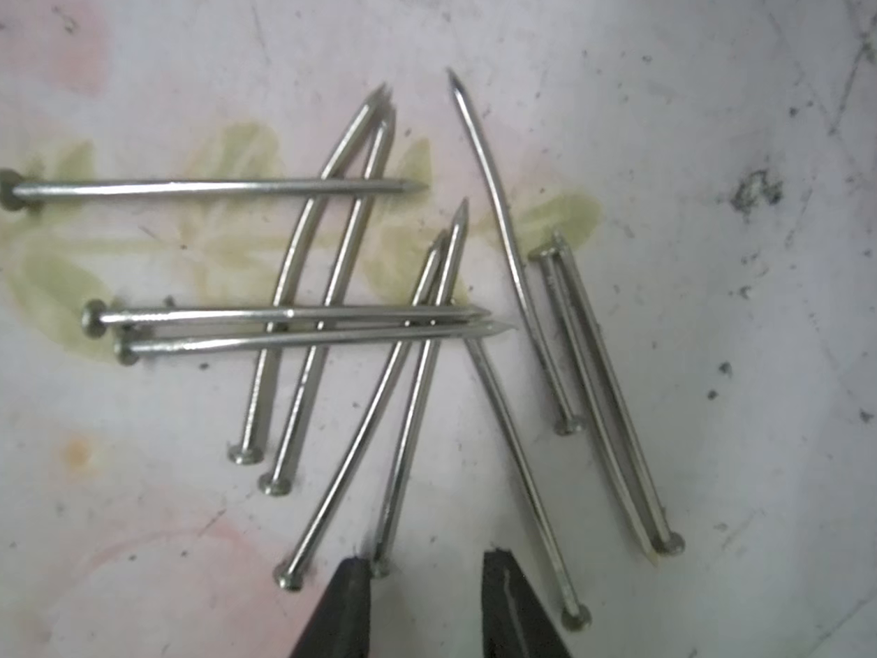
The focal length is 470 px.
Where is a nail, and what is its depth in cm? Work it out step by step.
Position in the image: (570, 422)
Edges: (451, 70), (570, 433)
Apparent size = sqrt((570 - 451)**2 + (433 - 70)**2) = 382 px
Physical size ~ 7.6 cm
Distance from the camera = focal length * physical size / apparent size = 470 * 7.6 / 382 = 9.4 cm
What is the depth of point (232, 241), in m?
0.092
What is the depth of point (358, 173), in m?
0.095
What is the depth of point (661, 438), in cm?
11.1
